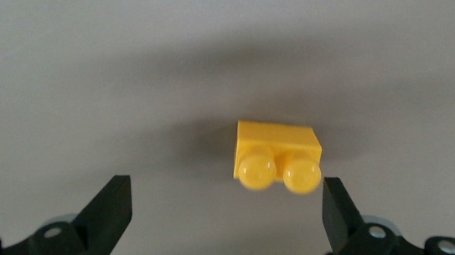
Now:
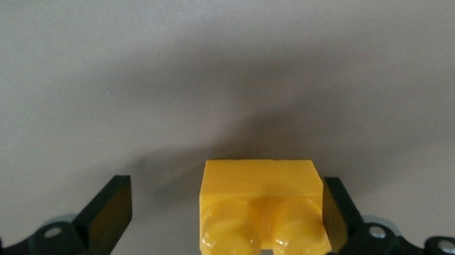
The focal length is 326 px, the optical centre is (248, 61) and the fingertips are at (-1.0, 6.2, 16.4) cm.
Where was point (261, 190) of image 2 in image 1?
[277, 141]
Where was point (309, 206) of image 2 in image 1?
[309, 155]
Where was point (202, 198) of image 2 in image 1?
[239, 142]
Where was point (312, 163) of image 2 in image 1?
[312, 130]
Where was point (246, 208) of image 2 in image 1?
[268, 151]
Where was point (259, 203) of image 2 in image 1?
[276, 149]
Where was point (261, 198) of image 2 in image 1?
[278, 146]
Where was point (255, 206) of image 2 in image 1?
[274, 150]
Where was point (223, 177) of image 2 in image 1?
[252, 130]
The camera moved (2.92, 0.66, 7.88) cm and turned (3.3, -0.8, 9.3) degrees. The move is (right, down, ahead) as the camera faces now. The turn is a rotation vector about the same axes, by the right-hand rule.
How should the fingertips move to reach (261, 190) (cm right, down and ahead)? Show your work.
Same point in image 1: (277, 141)
Lens distortion: small
Without the rotation = (277, 141) rotated by (-3.3, 0.8, -9.3) degrees = (296, 155)
Disparity in x = 296 - 261 = 35 px
Pixels from centre = 296 - 248 = 48 px
Depth = (focal length * move right - pixels from centre * move ahead) / disparity = (326 * 2.92 - 48 * 7.88) / 35 = (951.92 - 378.24) / 35 = 573.68 / 35 = 16.4 cm
Right of the camera = (x - centre x) * depth / focal length = (261 - 248) * 16.4 / 326 = 0.7 cm
Down from the camera = (y - centre y) * depth / focal length = (190 - 61) * 16.4 / 326 = 6.5 cm
Offset = (right, down, depth) - fingertips = (0.7, 6.5, 16.4) - (-1.0, 6.2, 16.4) = (1.7, 0.3, 0.0) cm
Would the fingertips close on that exact spot? yes
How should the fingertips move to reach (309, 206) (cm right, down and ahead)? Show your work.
Same point in image 1: (309, 155)
Lens distortion: small
Without the rotation = (309, 155) rotated by (-3.3, 0.8, -9.3) degrees = (331, 164)
Disparity in y = 164 - 206 = -42 px
Pixels from centre = 164 - 61 = 103 px
Depth = (focal length * move down - pixels from centre * move ahead) / disparity = (326 * 0.66 - 103 * 7.88) / (-42) = (215.16 - 811.64) / (-42) = -596.48 / (-42) = 14.2 cm
Right of the camera = (x - centre x) * depth / focal length = (309 - 248) * 14.2 / 326 = 2.7 cm
Down from the camera = (y - centre y) * depth / focal length = (206 - 61) * 14.2 / 326 = 6.3 cm
Offset = (right, down, depth) - fingertips = (2.7, 6.3, 14.2) - (-1.0, 6.2, 16.4) = (3.7, 0.1, -2.2) cm
Would the fingertips close on that exact spot? maybe
